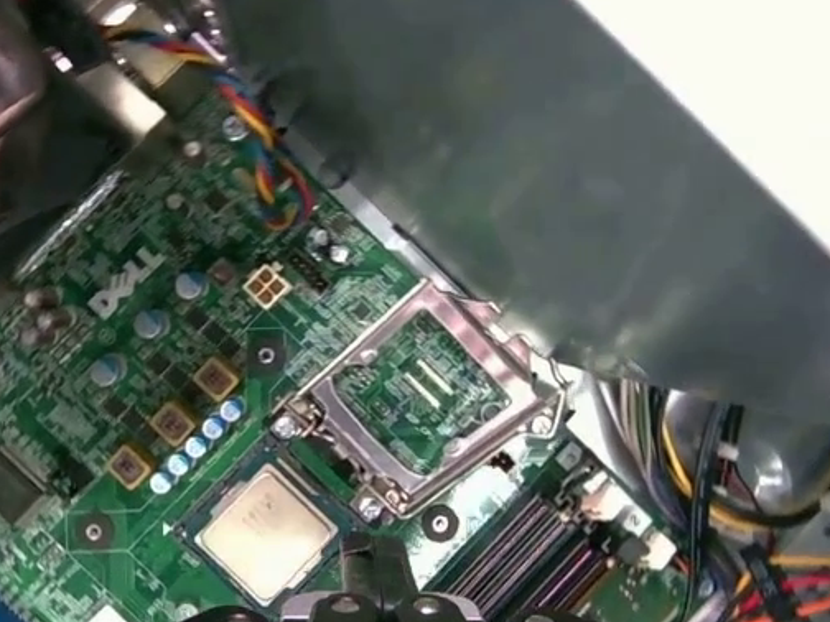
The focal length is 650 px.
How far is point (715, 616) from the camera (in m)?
0.209
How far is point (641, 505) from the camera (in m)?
0.207
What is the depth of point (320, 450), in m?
0.198
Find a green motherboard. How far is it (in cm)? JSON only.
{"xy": [94, 459], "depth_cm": 19.8}
